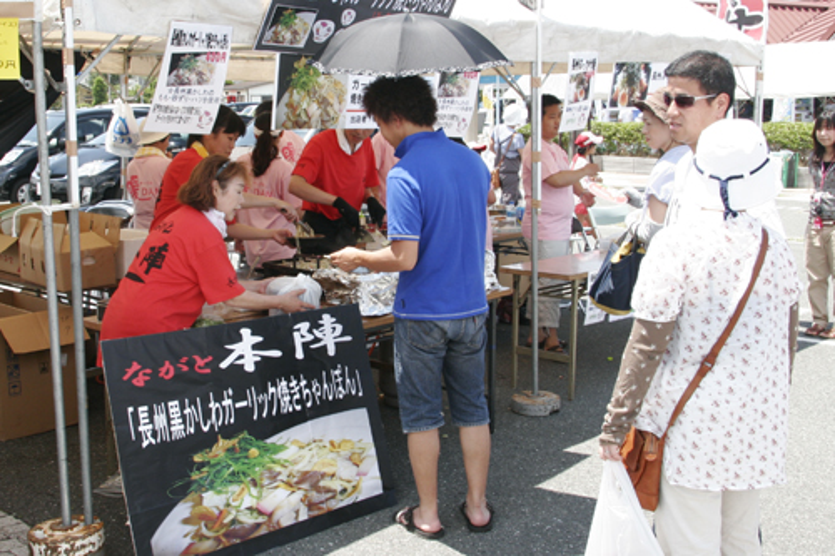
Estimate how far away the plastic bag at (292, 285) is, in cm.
363.9
